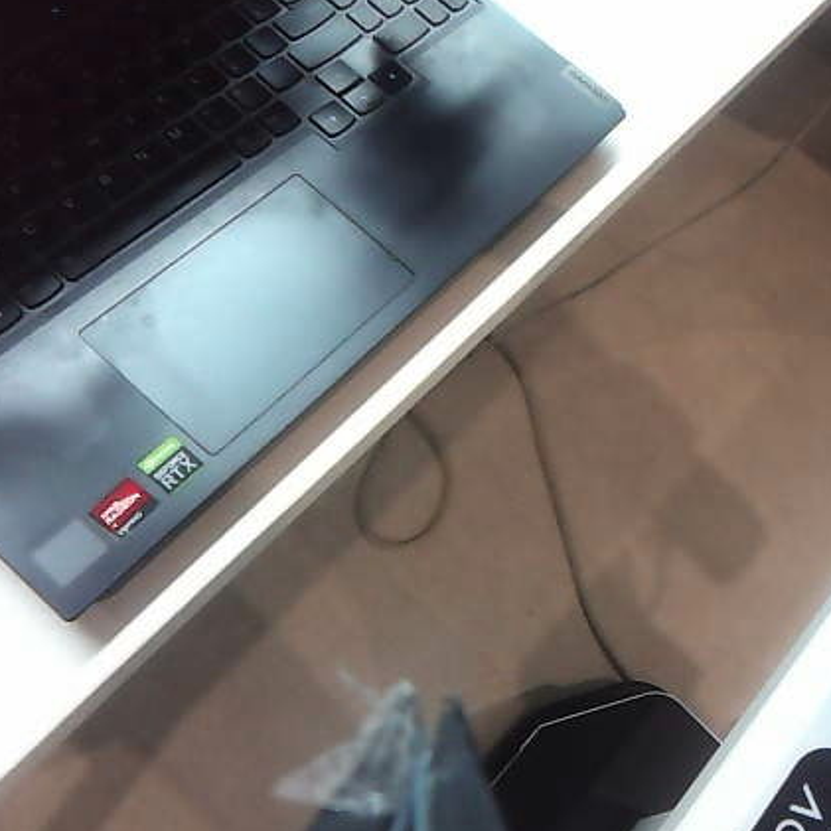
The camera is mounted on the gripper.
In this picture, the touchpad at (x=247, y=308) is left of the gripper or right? left
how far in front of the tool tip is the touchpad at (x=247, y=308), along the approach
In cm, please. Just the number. 28.3
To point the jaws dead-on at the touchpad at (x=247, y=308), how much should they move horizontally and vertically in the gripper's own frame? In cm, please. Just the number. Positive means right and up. (-10.6, -8.4)
